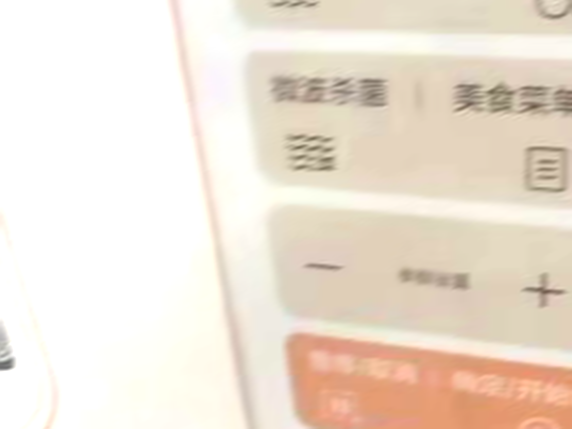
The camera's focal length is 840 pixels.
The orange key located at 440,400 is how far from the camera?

approximately 5.9 inches

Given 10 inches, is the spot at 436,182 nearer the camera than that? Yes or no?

yes

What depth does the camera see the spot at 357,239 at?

approximately 5.6 inches

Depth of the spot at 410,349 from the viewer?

approximately 5.8 inches

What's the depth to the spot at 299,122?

approximately 5.4 inches

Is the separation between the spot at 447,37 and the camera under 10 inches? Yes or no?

yes

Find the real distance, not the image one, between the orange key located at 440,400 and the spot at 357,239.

approximately 1.4 inches

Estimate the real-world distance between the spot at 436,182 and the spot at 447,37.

approximately 0.9 inches

